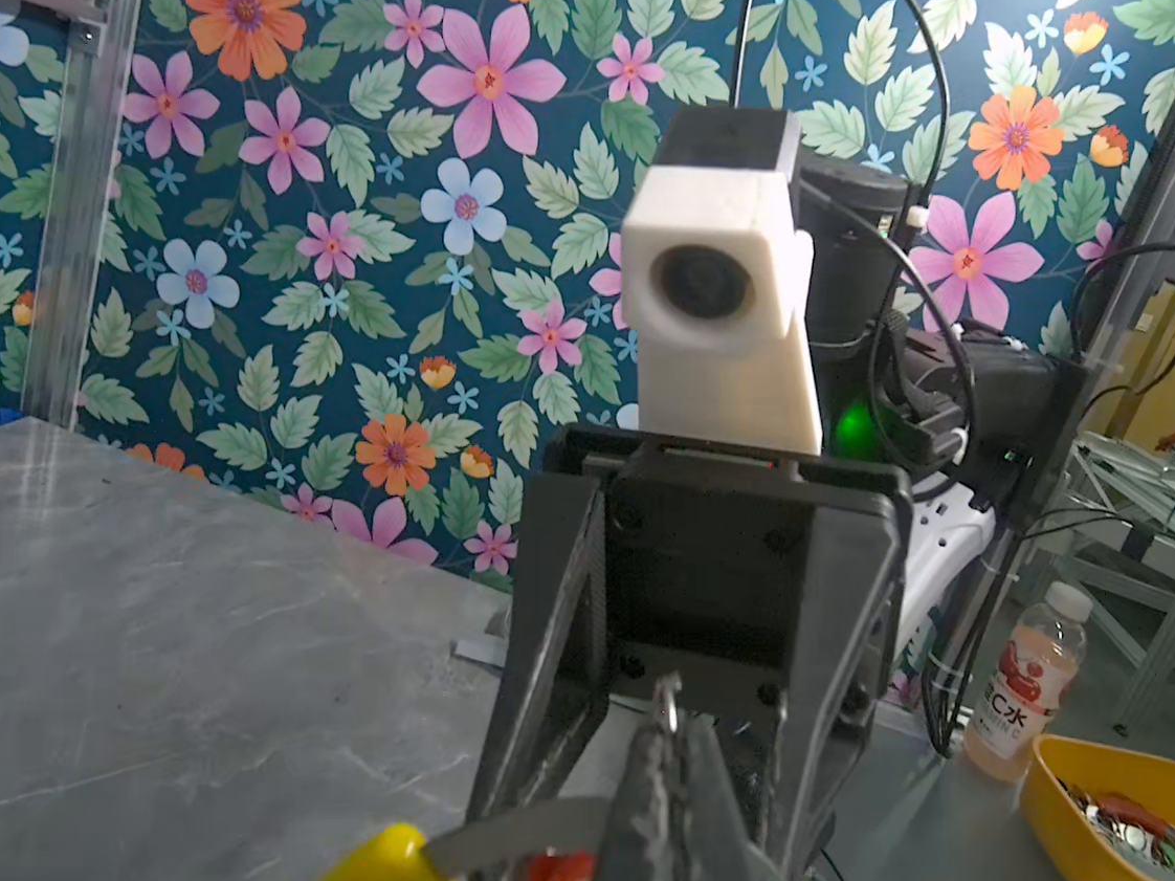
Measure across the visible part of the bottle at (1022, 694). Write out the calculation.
True size ≈ 20.0 cm
Edges: (984, 771), (1077, 588)
Apparent size = sqrt((1077 - 984)^2 + (771 - 588)^2) = 205 px
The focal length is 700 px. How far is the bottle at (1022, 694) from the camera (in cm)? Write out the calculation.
Distance from the camera = focal length * true size / apparent size = 700 * 20.0 / 205 = 68.3 cm
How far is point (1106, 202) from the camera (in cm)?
68.6
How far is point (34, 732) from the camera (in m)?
0.437
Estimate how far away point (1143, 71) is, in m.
0.661
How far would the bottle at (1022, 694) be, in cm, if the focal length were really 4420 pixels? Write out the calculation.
Distance from the camera = focal length * true size / apparent size = 4420 * 20.0 / 205 = 431.2 cm
